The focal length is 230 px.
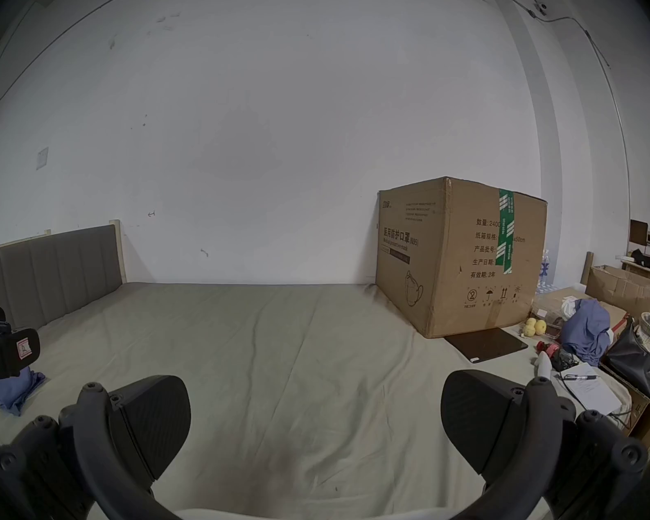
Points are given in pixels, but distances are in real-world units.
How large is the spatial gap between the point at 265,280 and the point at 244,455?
95.2 cm

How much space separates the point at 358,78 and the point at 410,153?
506 millimetres

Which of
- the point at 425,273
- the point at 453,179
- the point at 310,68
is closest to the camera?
the point at 453,179

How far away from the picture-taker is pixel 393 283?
3.205 ft

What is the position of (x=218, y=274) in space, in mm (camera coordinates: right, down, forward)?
(-560, 77, 1147)

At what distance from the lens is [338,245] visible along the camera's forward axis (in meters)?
1.187

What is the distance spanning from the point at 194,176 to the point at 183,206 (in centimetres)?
17.1

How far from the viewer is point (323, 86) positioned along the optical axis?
1000 millimetres

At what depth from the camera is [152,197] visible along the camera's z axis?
1.016 metres

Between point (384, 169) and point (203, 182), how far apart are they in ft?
3.059

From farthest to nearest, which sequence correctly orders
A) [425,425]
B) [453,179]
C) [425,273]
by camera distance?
[425,273]
[453,179]
[425,425]

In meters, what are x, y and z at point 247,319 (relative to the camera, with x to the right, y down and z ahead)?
(-0.264, 0.206, 0.755)

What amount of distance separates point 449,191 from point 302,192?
72.0cm

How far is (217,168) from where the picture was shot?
103.8cm

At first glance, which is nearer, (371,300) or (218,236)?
(371,300)

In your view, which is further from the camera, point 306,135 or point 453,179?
point 306,135

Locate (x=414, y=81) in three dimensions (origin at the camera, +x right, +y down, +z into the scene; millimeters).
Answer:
(518, -1025, 1021)

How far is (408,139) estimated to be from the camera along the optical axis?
110.0 cm

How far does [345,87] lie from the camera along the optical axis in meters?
1.010

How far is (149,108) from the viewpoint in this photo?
89.4cm

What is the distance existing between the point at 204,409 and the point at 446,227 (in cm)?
73.0

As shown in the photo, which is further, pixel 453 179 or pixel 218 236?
pixel 218 236

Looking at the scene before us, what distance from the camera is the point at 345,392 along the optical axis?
17.42 inches
